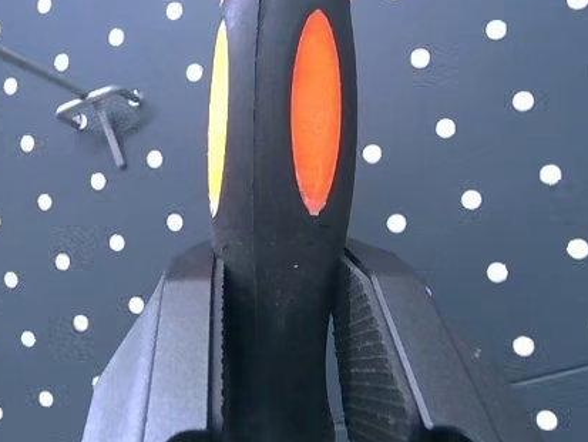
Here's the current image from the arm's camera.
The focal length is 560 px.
Depth ordering question: the surface at 554,10 in front of the surface at 37,328 relative to the camera? Answer yes or no.
Answer:
Yes.
In terms of depth, which comes first from the camera: the surface at 120,131 or the surface at 150,321?
Answer:
The surface at 150,321.
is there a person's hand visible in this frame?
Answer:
No, there's no hand in view.
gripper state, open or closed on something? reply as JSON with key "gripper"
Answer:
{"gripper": "closed"}
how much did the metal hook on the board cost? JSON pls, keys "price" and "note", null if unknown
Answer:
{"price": null, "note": "can't tell the price from a photo"}
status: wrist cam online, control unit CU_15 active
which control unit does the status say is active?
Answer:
The active control unit is CU_15.
quick q: the spot at 276,187 under 20 cm from the cam? Answer yes or no.
Answer:
Yes.
